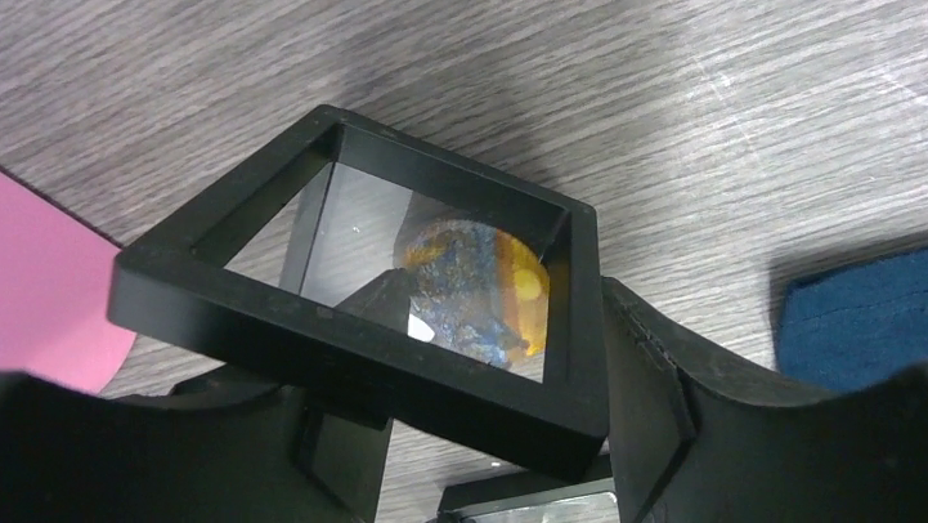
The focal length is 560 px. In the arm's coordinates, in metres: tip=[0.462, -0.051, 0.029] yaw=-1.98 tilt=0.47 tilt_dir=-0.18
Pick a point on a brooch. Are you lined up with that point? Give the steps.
Brooch: pixel (479, 290)
Where the gripper would land: (495, 283)
Gap right in the picture ≈ -0.001 m
Gap up in the picture ≈ 0.006 m
Picture right, in the arm's axes = (cos(yaw), sin(yaw)) = (cos(-1.98), sin(-1.98)) = (-0.398, -0.917)
Picture up, in the arm's axes = (-sin(yaw), cos(yaw)) = (0.917, -0.398)
Move = gap right × picture right + gap up × picture up = -0.001 × (-0.398, -0.917) + 0.006 × (0.917, -0.398) = (0.006, -0.001) m
New position = tip + move = (0.462, -0.051) + (0.006, -0.001) = (0.468, -0.052) m
Distance to move = √(0.006² + (-0.001)²) = 0.006 m
Lined up (within 0.02 m)? 0.006 < 0.02, so yes
